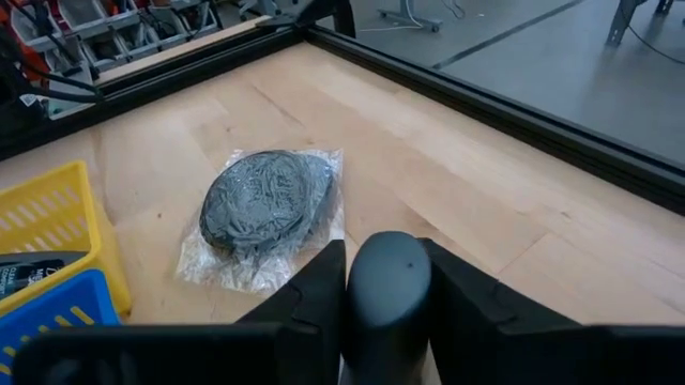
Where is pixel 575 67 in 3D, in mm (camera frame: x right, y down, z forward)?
(1312, -716, 1942)

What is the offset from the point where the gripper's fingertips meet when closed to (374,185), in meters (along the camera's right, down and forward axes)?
(0.012, -0.025, 0.149)

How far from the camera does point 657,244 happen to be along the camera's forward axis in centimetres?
18.9

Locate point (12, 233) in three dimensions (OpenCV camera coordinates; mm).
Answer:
(-223, 27, 231)

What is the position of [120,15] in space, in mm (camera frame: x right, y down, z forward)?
(-1049, -839, 1607)

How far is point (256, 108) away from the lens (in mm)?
375

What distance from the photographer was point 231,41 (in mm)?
493

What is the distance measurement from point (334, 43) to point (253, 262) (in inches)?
13.25

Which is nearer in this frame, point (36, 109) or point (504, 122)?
point (504, 122)

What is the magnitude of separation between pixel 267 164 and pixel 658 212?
257 millimetres

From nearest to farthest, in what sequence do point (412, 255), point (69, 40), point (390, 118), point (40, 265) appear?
point (412, 255)
point (40, 265)
point (390, 118)
point (69, 40)

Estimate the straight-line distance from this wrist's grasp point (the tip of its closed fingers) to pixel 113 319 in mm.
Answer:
120

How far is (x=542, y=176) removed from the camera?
23.8cm

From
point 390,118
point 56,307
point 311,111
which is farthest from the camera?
point 311,111

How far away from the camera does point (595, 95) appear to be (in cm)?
172.7

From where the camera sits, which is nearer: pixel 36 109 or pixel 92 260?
pixel 92 260

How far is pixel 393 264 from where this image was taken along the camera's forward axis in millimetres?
70

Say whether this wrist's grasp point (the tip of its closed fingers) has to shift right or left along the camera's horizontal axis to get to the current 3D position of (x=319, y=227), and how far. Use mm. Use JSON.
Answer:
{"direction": "left", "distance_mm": 27}

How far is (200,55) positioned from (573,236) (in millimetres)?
487

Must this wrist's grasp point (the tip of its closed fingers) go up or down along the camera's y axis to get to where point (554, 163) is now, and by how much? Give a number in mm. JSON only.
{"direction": "up", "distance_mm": 41}

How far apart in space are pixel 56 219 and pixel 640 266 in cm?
36.6

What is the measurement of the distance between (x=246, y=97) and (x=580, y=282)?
1.172 feet

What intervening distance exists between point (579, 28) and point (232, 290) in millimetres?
2899

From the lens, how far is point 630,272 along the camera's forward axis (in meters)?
0.180

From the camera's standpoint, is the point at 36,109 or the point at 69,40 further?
the point at 69,40

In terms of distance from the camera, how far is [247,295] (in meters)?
0.206

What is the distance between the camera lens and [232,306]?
0.202 meters
